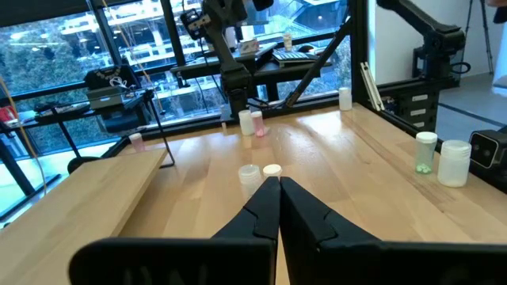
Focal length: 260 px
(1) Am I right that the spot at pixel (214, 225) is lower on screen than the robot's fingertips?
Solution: yes
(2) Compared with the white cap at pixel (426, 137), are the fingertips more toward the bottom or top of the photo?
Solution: bottom
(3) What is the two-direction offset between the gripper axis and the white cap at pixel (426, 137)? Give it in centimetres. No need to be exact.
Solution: 24 centimetres to the right, then 6 centimetres down
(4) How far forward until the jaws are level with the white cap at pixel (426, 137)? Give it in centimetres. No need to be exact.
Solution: 26 centimetres
